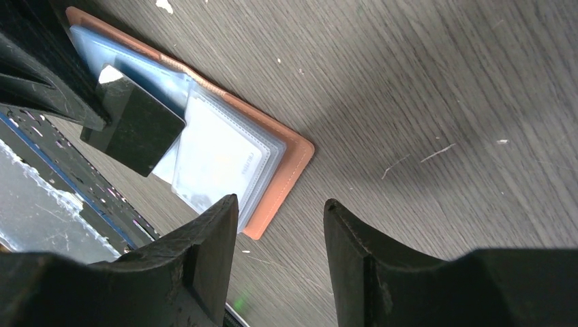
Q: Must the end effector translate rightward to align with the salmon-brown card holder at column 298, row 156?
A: yep
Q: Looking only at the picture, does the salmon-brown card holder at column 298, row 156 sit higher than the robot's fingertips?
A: yep
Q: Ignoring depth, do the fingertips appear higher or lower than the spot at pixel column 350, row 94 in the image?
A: lower
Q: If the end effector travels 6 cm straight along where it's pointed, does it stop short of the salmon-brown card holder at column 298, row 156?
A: nope
